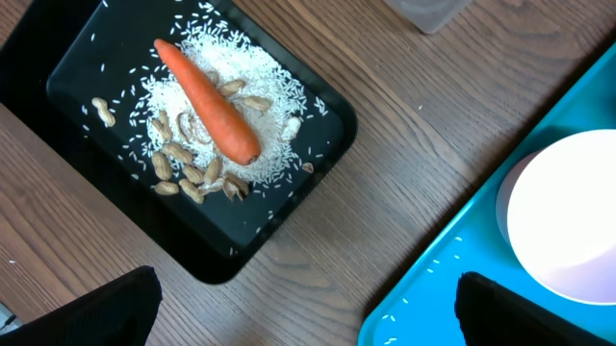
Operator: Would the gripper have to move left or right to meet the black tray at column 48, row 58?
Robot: left
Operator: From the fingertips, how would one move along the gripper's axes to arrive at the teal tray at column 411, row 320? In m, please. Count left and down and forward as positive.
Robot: (-0.092, +0.166, +0.120)
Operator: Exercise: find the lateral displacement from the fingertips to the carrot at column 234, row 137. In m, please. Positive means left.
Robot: +0.057
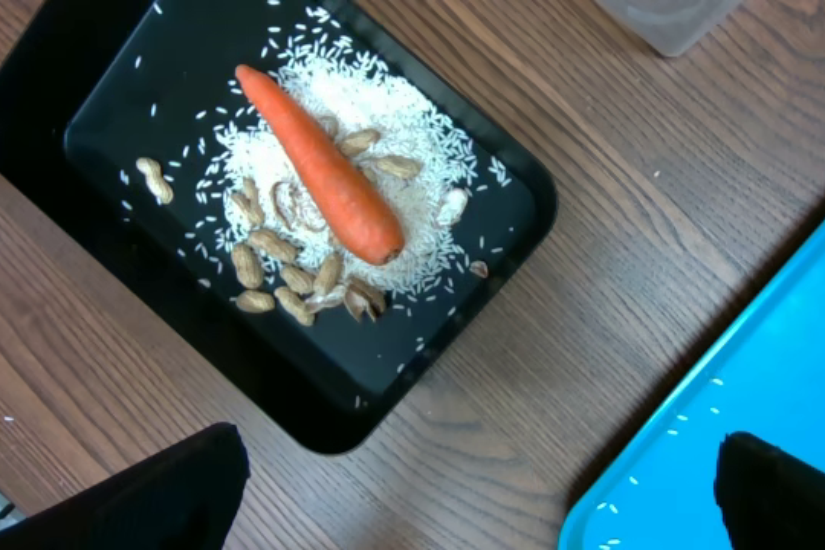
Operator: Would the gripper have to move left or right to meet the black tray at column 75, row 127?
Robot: left
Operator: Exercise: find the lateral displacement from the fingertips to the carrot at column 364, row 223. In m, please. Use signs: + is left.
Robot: +0.056
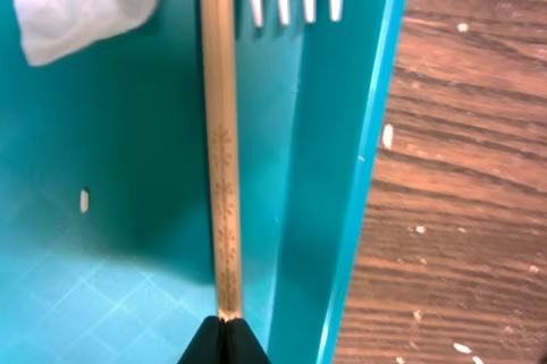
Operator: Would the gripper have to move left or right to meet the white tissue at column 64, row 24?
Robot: left
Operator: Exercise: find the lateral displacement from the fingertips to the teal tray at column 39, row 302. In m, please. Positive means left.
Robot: +0.052
